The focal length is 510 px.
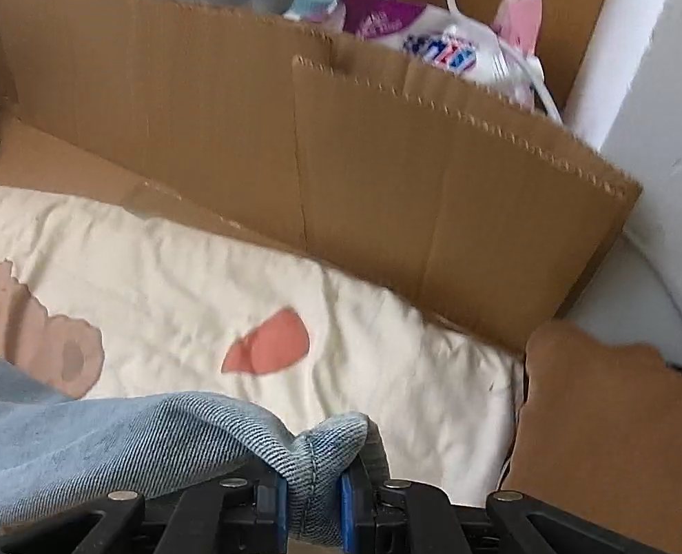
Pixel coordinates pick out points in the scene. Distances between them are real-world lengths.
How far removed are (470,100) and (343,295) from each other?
0.638 feet

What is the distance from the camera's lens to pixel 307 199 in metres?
0.437

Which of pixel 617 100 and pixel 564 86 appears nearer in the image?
pixel 617 100

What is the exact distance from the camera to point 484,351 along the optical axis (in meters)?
0.410

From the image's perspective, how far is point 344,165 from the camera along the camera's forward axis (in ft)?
1.236

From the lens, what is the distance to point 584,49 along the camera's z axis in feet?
1.748

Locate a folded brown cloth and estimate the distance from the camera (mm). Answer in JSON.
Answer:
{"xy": [652, 458], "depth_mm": 247}

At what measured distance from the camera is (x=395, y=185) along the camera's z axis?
36.2cm

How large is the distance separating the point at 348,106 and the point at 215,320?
20.6 centimetres

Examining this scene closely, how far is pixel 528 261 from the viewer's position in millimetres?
337

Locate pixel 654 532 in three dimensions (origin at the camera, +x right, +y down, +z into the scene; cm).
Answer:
(17.6, 13.3, 21.6)

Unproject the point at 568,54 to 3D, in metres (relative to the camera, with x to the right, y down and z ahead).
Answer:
(0.280, -0.282, 0.544)

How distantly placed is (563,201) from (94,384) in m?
0.362

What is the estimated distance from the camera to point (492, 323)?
41.0cm

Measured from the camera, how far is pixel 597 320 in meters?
0.364

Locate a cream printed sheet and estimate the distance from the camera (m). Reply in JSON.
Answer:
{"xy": [183, 300], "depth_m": 0.428}

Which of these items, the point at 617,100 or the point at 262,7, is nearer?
the point at 617,100

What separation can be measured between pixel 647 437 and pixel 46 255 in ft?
1.706
